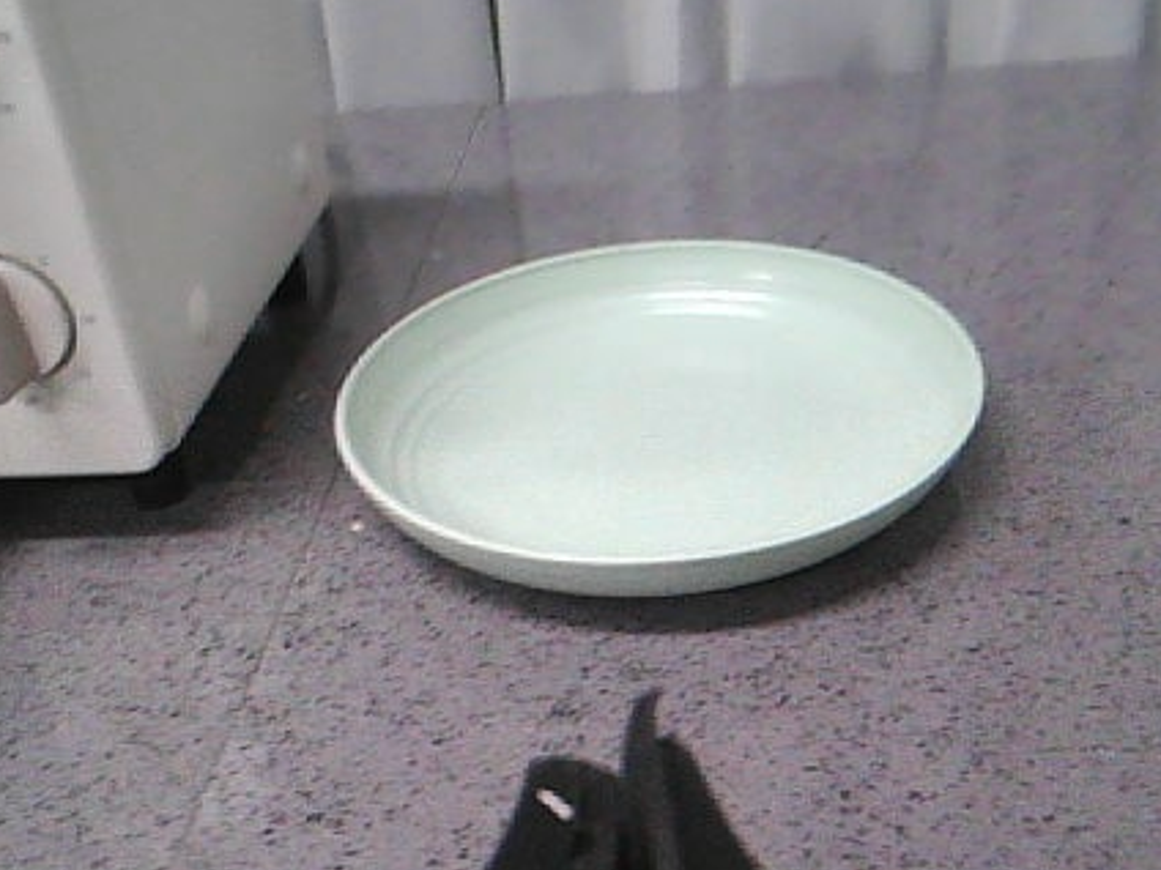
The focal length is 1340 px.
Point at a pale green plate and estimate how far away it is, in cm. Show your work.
Location: (655, 417)
Edge pixels: (335, 418), (976, 418)
Span in pixels = 976 − 335 = 641 px
Real span ≈ 18.6 cm
Depth = focal length × real span / span in pixels = 1340 × 18.6 / 641 = 38.9 cm
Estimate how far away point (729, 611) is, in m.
0.351
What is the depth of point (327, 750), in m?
0.321
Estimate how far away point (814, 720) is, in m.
0.314
